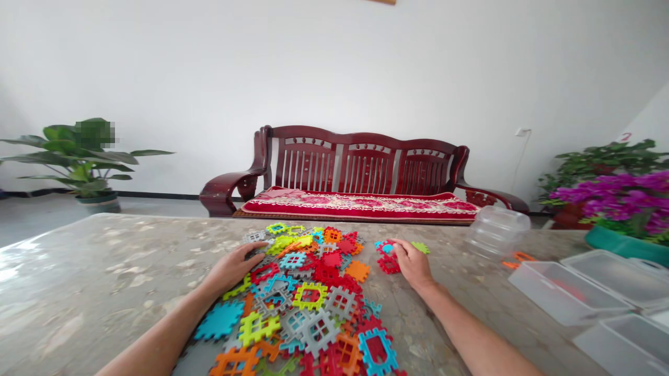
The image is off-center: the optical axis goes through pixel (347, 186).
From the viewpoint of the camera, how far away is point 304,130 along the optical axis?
1241 mm

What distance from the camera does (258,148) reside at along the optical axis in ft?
3.927

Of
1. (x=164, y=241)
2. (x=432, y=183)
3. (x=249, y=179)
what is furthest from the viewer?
(x=432, y=183)

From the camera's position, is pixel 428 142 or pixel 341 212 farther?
pixel 428 142

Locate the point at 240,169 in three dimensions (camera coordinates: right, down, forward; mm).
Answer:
(-1105, -229, 1698)

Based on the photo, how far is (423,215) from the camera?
99.3 cm

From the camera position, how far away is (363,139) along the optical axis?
1314 millimetres

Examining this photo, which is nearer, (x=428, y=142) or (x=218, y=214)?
(x=218, y=214)

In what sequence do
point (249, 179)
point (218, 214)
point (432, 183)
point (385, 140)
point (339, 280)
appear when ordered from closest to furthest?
1. point (339, 280)
2. point (218, 214)
3. point (249, 179)
4. point (385, 140)
5. point (432, 183)

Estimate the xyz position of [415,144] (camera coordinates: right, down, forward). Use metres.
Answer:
(0.582, -0.472, 1.403)

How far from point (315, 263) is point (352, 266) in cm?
9.0

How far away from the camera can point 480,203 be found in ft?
4.082

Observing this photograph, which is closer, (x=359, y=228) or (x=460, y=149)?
(x=359, y=228)

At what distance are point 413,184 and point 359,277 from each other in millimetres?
1243

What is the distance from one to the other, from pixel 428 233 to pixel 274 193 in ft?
3.281

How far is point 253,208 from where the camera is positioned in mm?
876

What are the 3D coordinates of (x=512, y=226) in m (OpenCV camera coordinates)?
(0.466, 0.151, 0.463)

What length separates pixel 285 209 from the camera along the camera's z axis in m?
0.901

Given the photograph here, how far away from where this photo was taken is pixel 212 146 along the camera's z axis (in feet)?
5.189

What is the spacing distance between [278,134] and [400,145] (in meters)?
0.970

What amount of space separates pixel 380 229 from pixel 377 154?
0.962 m

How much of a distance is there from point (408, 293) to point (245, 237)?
45.7 centimetres

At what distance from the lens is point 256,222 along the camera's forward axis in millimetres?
558
